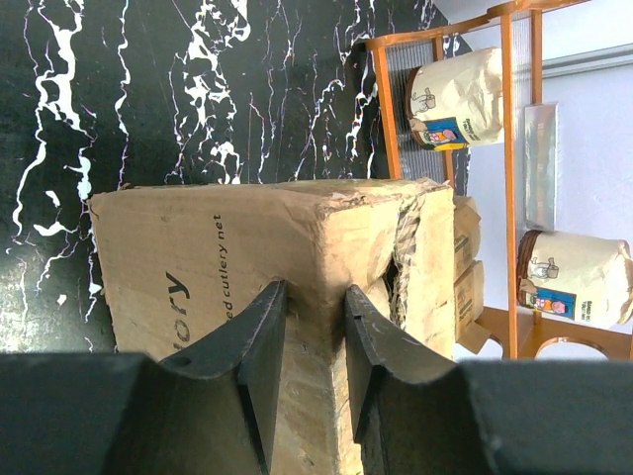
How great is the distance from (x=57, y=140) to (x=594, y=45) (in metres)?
0.832

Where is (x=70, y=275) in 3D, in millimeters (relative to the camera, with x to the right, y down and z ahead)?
(-169, 24, 262)

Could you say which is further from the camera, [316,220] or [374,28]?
[374,28]

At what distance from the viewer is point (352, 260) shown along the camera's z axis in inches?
5.48

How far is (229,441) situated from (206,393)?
2.1 cm

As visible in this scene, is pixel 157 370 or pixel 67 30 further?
pixel 67 30

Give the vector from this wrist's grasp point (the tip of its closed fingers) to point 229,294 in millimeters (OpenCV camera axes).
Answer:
(-36, 4, 19)

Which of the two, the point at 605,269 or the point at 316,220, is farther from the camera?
the point at 605,269

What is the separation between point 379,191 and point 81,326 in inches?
9.32

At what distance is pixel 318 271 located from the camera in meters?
0.129

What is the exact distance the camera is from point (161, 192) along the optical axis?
0.199m

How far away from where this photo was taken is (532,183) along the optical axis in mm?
521

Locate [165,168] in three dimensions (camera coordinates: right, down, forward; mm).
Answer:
(-121, -57, 305)

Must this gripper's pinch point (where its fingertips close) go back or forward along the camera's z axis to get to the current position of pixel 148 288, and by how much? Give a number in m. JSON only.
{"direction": "forward", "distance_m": 0.075}

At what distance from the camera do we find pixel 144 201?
0.677 feet

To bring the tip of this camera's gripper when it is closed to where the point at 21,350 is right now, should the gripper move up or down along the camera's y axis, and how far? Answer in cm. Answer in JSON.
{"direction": "down", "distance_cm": 5.1}

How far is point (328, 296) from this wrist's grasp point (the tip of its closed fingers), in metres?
0.019

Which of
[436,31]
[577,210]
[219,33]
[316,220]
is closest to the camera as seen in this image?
[316,220]

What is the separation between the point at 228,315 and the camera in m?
0.173

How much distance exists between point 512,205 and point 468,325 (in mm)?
251

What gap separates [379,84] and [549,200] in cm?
27.6

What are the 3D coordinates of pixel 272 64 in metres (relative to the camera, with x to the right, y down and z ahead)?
(-0.045, -0.173, 0.376)

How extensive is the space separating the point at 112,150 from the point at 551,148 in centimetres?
50.1

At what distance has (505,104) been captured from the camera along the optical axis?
0.435m

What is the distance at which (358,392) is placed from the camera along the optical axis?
92 mm

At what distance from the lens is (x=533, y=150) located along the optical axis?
50.7 centimetres

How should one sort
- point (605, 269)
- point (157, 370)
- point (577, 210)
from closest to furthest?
point (157, 370)
point (605, 269)
point (577, 210)
